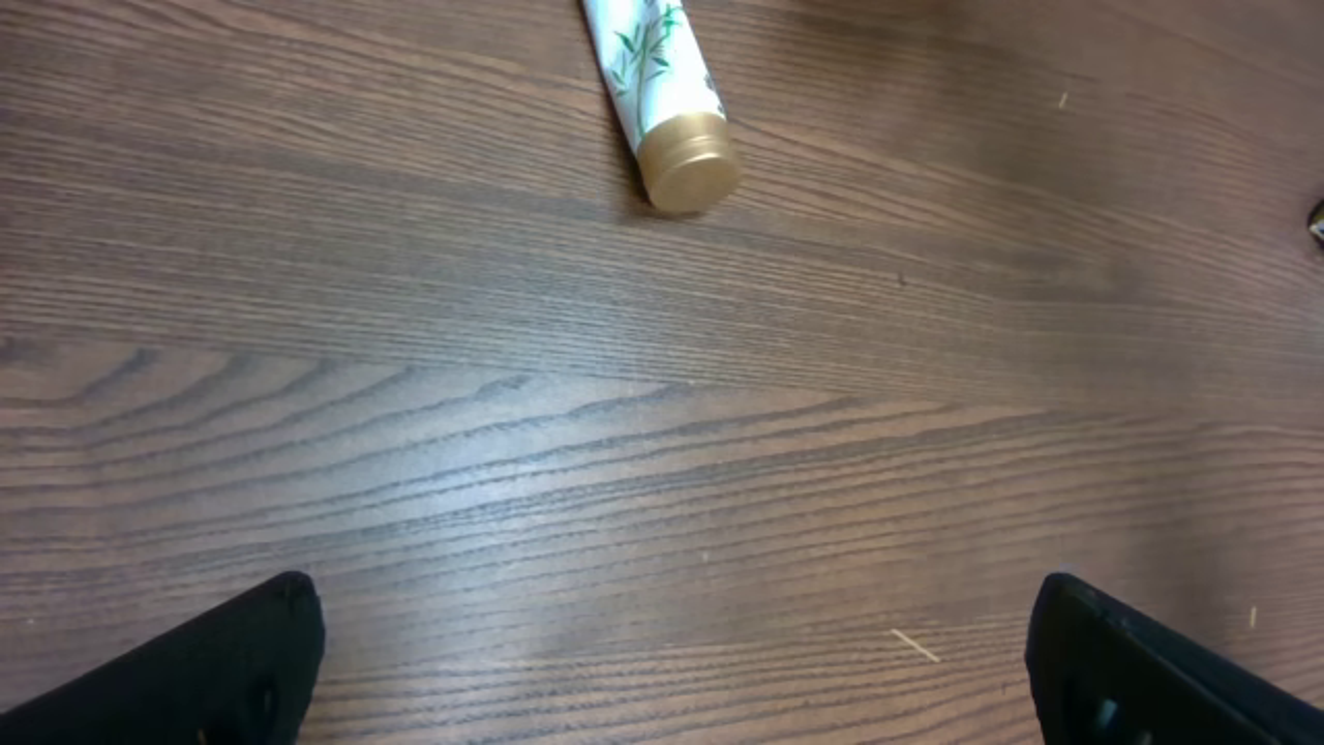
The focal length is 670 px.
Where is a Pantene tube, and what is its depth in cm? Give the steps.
Position in the image: (650, 61)
Opposite edges: (620, 114), (710, 79)
Apparent span = sqrt((710 - 620)^2 + (114 - 79)^2) = 97 px
Actual span ≈ 4.8 cm
Distance from the camera = focal length * actual span / apparent span = 670 * 4.8 / 97 = 33.2 cm
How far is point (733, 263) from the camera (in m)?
0.360
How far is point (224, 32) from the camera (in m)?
0.286
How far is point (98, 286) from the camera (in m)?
0.247
